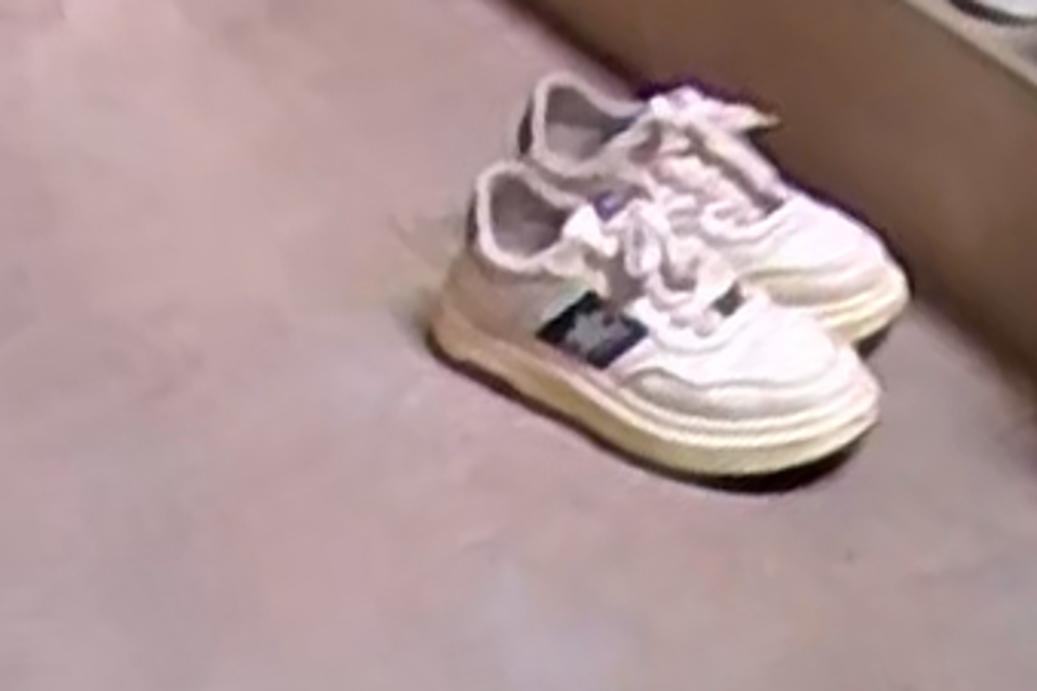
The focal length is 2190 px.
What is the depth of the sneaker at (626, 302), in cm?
125.2
